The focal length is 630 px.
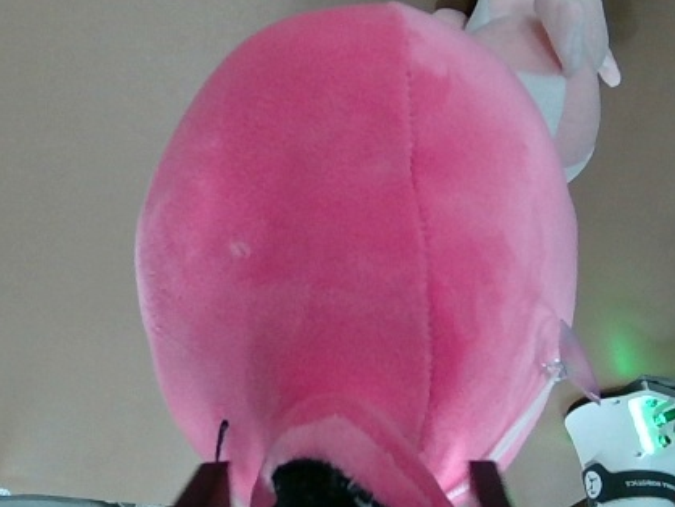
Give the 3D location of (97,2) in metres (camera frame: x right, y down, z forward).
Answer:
(-0.170, -0.179, 0.461)

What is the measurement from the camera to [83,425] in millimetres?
1032

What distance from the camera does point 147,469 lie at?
1173 mm

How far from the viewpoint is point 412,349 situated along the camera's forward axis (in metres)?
0.145

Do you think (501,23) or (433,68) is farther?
(501,23)

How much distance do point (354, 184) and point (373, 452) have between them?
0.067 meters

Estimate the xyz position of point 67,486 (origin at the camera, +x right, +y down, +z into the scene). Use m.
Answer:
(-0.531, 0.461, 1.268)

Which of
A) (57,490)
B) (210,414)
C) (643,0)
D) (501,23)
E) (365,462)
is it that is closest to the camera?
(365,462)

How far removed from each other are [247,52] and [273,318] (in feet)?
0.258

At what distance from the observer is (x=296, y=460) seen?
0.128m

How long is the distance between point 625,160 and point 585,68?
0.817ft

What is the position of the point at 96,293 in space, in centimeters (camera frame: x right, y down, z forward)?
(-27.6, 4.6, 74.3)

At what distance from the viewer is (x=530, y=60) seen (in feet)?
1.062

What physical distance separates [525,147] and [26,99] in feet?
1.576

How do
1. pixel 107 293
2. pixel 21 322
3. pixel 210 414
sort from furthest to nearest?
pixel 21 322
pixel 107 293
pixel 210 414

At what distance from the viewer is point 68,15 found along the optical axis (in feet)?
1.544

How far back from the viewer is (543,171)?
0.177 metres

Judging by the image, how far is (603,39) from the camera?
1.352ft

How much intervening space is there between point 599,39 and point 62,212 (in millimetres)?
512

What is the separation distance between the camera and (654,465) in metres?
0.819

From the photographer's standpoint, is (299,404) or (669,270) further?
(669,270)

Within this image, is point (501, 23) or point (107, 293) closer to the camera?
point (501, 23)
